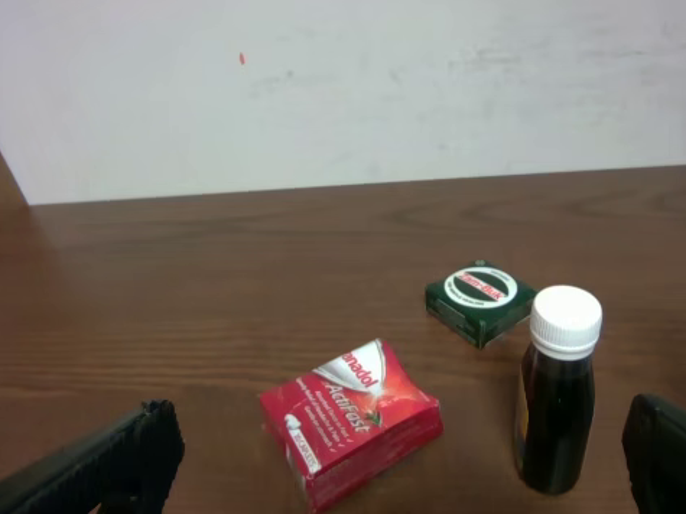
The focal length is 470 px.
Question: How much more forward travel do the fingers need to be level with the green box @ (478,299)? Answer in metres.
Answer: 0.235 m.

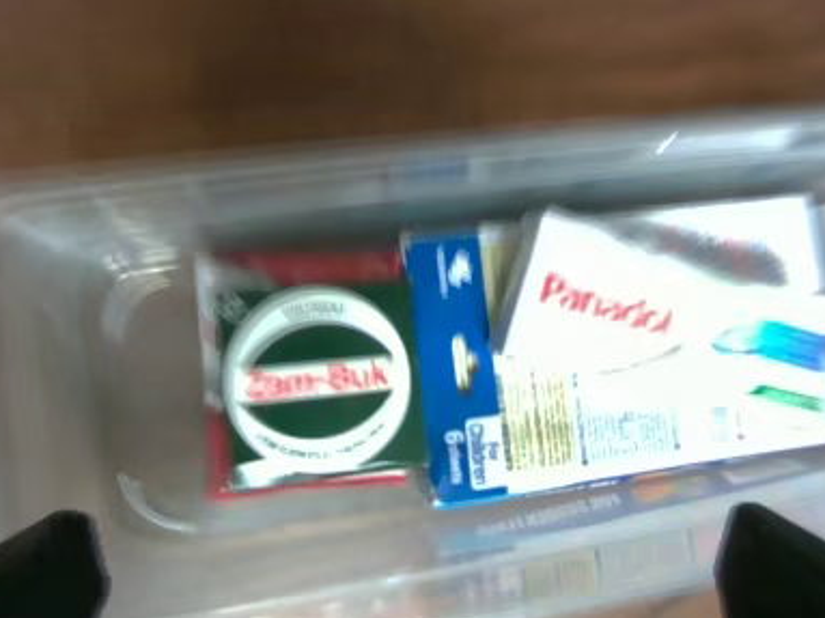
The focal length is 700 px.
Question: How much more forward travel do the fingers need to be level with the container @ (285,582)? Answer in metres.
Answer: 0.127 m.

